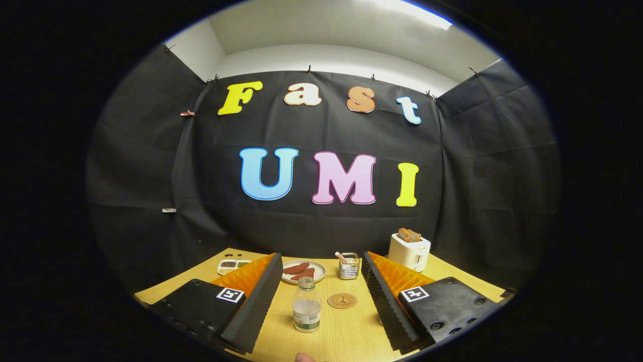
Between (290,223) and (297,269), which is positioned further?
(290,223)

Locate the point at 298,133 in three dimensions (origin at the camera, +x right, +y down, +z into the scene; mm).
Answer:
(-151, -334, 833)

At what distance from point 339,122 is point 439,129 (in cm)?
84.5

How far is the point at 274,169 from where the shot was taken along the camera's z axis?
79.1 cm

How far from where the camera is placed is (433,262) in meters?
0.588

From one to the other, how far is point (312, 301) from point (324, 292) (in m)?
0.239

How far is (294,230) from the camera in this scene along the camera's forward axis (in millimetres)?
774

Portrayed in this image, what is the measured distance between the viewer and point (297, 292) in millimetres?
254

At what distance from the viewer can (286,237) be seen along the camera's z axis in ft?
2.518

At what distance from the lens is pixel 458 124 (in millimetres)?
839

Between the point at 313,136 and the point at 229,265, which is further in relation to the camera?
the point at 313,136

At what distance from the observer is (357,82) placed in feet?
3.094

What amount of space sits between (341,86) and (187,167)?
1157 millimetres

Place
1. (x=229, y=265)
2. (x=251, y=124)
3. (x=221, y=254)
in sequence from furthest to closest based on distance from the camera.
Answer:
1. (x=251, y=124)
2. (x=221, y=254)
3. (x=229, y=265)

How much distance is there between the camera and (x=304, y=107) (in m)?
0.858

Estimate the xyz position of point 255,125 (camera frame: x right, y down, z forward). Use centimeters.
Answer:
(-39.5, -39.7, 80.5)

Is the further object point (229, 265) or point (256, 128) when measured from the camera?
point (256, 128)

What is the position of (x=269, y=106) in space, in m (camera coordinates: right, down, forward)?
(-0.338, -0.551, 0.828)

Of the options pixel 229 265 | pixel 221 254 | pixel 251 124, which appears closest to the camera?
pixel 229 265

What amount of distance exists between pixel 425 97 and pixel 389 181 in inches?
40.49

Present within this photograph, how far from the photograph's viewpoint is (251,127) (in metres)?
0.801

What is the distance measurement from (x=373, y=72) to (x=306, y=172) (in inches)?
45.84

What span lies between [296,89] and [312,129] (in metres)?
0.384
